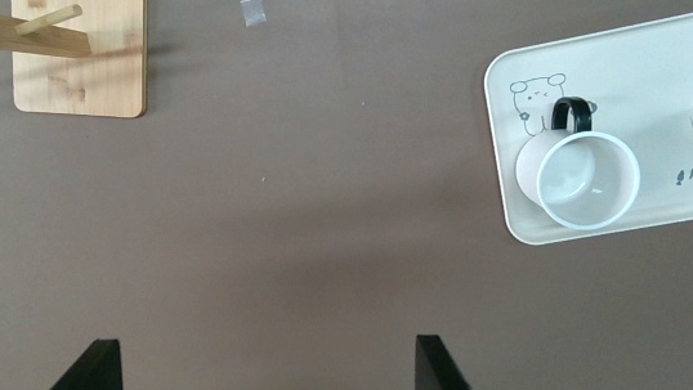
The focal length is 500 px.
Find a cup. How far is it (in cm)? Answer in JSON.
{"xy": [580, 174], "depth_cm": 55.7}
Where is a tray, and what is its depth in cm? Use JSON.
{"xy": [640, 74], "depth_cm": 53.8}
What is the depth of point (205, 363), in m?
0.63
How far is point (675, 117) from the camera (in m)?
0.54
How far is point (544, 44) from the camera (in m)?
0.54
